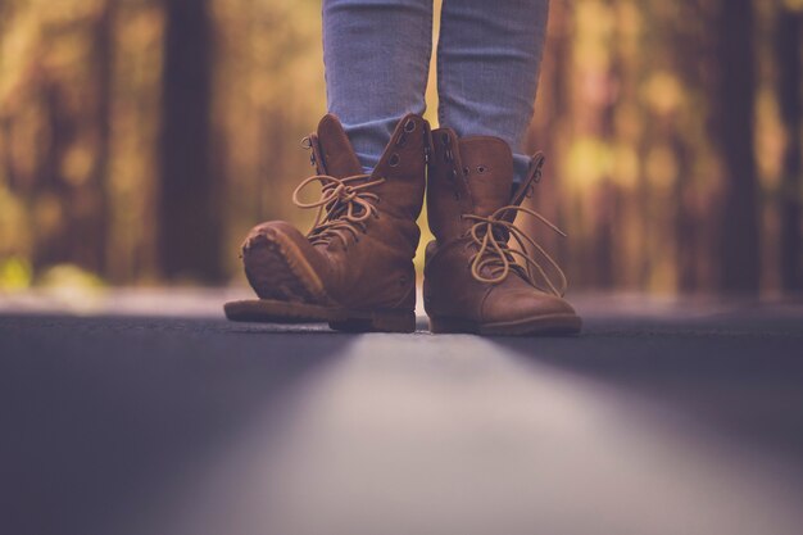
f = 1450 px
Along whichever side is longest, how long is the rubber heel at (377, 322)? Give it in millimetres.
~93 millimetres
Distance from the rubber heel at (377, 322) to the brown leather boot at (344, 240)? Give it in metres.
~0.10 metres
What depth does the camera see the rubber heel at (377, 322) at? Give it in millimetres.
~1560 millimetres
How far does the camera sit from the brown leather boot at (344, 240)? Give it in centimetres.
~152 centimetres
